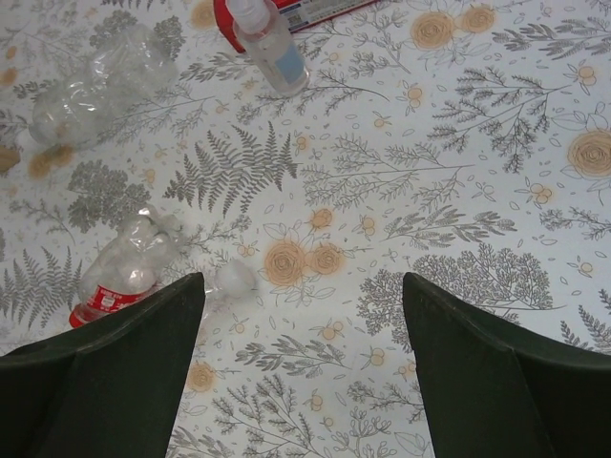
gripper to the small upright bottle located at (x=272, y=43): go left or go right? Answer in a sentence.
To center on the small upright bottle located at (x=272, y=43), the arm must translate left.

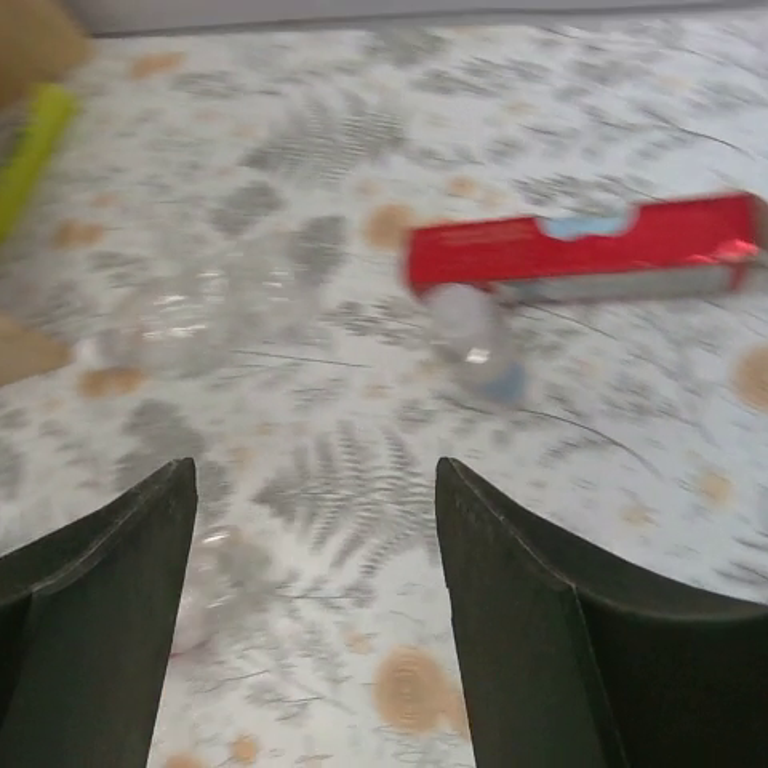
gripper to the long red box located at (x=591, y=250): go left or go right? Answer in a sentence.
To center on the long red box located at (x=591, y=250), the arm must translate right.

